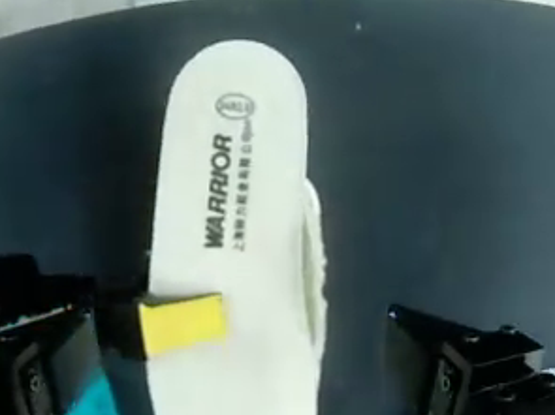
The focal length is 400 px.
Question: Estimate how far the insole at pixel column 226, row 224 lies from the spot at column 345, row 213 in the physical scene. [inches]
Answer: 7.4 inches

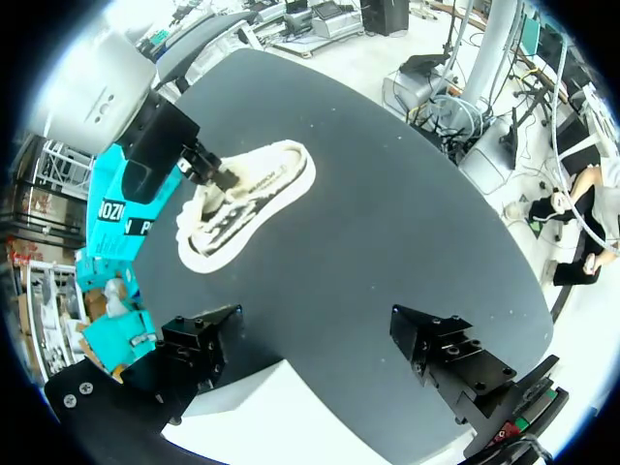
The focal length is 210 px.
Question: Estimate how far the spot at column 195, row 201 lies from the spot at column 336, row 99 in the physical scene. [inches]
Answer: 11.6 inches

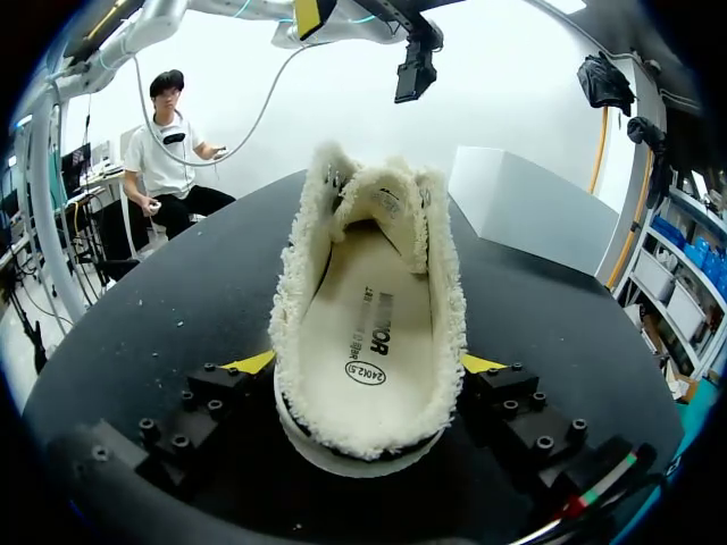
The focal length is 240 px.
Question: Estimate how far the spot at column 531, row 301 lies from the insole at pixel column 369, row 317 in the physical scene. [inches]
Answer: 7.5 inches

